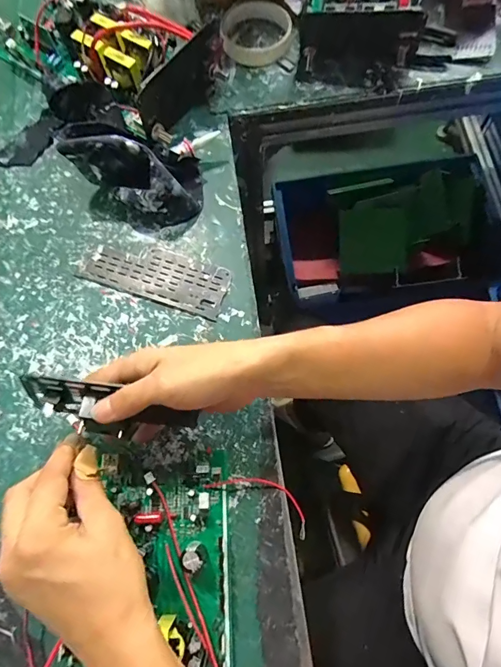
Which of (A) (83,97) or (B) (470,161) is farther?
(B) (470,161)

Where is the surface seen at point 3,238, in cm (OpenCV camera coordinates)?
(-26.4, -10.1, 42.6)

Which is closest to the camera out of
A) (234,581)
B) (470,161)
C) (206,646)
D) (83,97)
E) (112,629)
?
(112,629)

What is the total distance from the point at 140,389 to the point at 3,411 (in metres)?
0.19

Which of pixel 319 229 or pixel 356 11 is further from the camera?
pixel 319 229

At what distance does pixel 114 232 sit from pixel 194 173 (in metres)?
0.11

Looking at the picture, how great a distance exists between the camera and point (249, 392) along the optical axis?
299mm

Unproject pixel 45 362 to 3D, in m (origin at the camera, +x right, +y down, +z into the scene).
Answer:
(-0.199, 0.029, 0.380)

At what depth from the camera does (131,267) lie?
0.41 m

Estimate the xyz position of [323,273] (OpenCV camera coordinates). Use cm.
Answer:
(20.1, -16.3, 107.8)

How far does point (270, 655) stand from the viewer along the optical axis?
29.9 cm

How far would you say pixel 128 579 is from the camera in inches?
9.17

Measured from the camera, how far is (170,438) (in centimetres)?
35.5

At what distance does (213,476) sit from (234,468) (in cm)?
2.0

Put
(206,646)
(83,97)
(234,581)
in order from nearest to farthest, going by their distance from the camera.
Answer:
1. (206,646)
2. (234,581)
3. (83,97)

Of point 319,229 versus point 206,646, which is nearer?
point 206,646

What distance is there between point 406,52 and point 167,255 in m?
0.36

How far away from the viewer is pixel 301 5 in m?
0.48

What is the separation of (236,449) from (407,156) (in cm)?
138.0

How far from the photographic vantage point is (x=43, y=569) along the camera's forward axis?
0.712 feet

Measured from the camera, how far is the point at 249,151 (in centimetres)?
53.3

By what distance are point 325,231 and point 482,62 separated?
55.6 centimetres

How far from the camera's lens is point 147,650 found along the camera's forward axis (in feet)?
0.72
